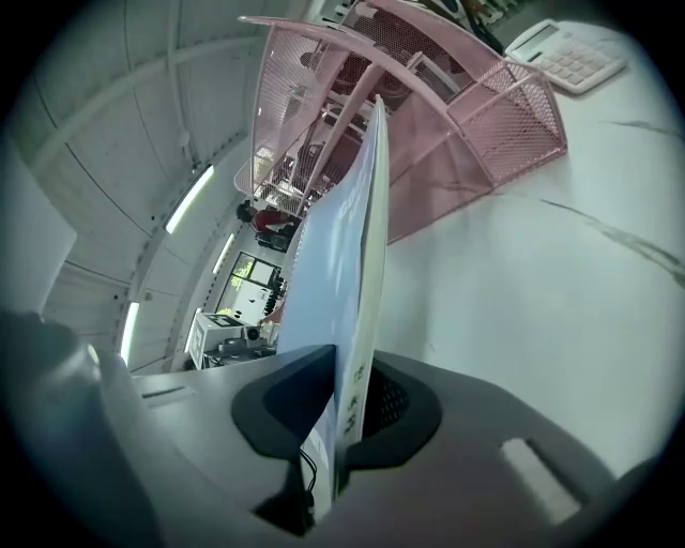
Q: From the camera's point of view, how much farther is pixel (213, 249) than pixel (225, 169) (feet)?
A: Around 2.6 feet.
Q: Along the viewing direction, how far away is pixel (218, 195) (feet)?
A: Around 9.7 feet.
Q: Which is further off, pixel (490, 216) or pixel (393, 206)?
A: Pixel (393, 206).
